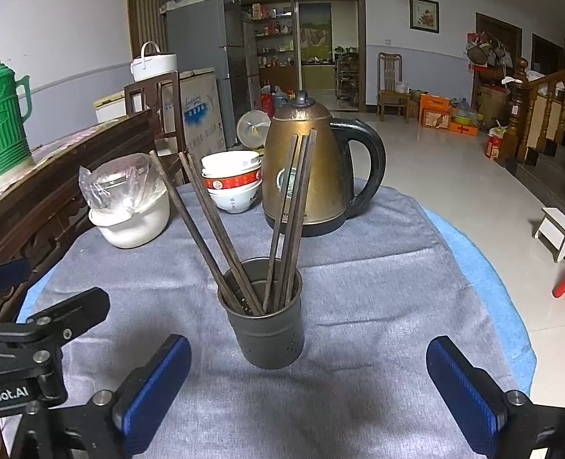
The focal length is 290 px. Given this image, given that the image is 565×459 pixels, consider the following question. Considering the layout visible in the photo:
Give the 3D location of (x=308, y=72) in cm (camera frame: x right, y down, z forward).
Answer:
(39.2, -269.8, 437.8)

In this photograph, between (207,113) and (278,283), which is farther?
(207,113)

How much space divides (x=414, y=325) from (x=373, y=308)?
0.192ft

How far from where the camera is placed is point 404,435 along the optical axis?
0.674ft

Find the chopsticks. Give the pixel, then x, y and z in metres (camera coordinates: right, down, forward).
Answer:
(221,237), at (-0.060, 0.008, 0.280)

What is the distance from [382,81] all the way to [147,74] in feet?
11.486

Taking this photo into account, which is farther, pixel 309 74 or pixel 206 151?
pixel 309 74

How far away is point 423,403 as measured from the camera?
0.753 ft

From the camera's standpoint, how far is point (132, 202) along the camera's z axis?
461mm

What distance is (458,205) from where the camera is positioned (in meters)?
1.695

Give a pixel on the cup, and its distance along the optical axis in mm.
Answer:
(267, 325), 242 mm

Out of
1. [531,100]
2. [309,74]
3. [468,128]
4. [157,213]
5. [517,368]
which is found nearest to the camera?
[517,368]

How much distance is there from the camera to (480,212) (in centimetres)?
161.7

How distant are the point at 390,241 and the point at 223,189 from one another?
0.311 metres

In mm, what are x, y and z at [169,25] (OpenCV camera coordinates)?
(-1195, -2097, 2216)

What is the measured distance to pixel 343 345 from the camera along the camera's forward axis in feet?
1.002

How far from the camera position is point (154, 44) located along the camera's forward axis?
1546mm

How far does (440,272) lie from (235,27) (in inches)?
127.62

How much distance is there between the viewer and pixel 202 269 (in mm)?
443
